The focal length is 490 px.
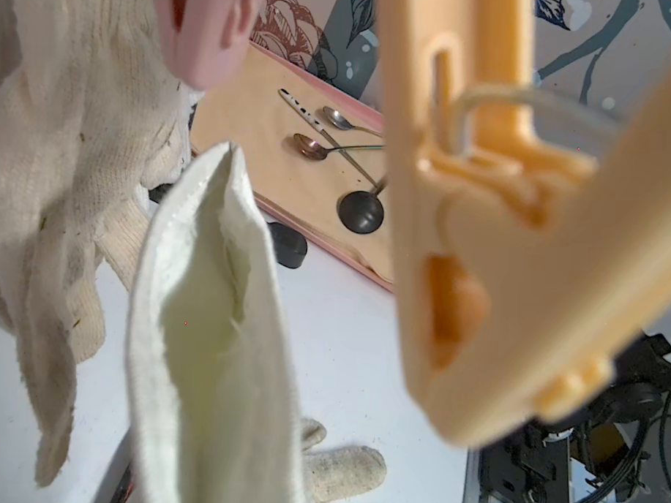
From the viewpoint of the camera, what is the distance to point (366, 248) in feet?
1.902

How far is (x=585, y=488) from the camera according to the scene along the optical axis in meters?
0.518

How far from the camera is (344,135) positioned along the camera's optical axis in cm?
68.7

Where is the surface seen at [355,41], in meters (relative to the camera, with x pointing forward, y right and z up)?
(0.697, 0.024, 0.272)

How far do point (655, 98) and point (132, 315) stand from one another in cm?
7.0

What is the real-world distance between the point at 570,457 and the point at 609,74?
40.3cm

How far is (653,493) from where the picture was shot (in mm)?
565

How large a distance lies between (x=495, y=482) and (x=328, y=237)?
249 mm

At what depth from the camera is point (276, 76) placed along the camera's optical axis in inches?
27.45

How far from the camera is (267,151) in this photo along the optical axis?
606 mm

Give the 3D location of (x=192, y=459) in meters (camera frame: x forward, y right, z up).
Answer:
(0.079, -0.023, -0.031)

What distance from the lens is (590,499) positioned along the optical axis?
0.494 meters

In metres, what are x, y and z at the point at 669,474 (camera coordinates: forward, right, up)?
(0.586, 0.293, -0.190)

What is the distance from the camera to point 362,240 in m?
0.583

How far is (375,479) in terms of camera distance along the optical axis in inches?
17.29
